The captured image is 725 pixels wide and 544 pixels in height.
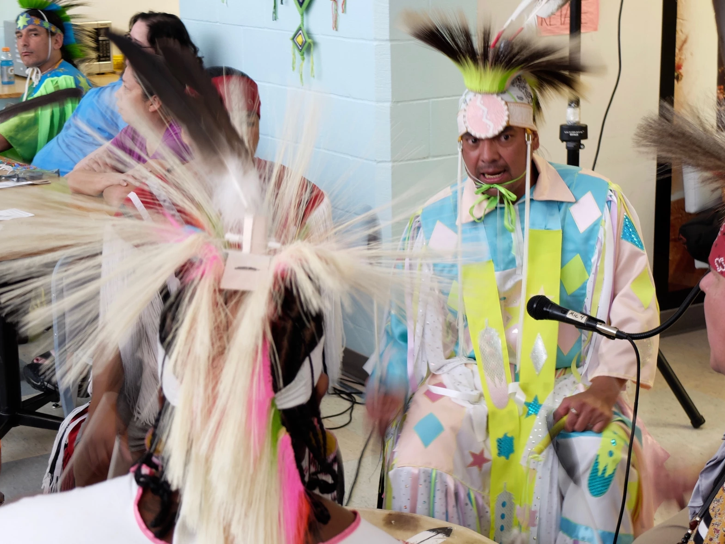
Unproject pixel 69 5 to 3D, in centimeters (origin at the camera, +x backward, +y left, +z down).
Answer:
(-454, 160, -146)

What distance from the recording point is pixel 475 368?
6.93ft

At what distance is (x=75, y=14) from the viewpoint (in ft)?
15.4

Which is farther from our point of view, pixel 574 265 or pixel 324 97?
pixel 574 265

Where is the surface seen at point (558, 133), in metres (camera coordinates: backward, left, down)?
(-3.58, -0.85, -0.60)

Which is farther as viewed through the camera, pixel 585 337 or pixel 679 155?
pixel 585 337

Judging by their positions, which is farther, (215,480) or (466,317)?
(466,317)

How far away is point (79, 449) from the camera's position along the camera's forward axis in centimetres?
185

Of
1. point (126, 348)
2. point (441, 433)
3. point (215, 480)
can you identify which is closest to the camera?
point (215, 480)

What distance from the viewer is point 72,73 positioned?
4.19m

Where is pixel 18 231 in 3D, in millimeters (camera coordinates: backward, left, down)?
(-1031, 427, -50)

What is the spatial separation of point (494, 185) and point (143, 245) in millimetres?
1298

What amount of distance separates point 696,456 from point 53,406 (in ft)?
8.28

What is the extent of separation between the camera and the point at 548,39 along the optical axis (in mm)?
3459

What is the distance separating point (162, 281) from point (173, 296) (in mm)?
47

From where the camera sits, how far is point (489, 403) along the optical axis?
201 cm

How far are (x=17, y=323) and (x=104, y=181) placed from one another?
1.23 m

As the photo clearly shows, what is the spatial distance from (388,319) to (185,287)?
1.31m

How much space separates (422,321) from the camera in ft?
7.05

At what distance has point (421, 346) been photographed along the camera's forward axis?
217 cm

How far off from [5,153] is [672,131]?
3.29 meters

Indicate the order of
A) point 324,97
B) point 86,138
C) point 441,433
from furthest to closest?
point 86,138 → point 441,433 → point 324,97

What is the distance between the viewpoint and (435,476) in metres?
1.91
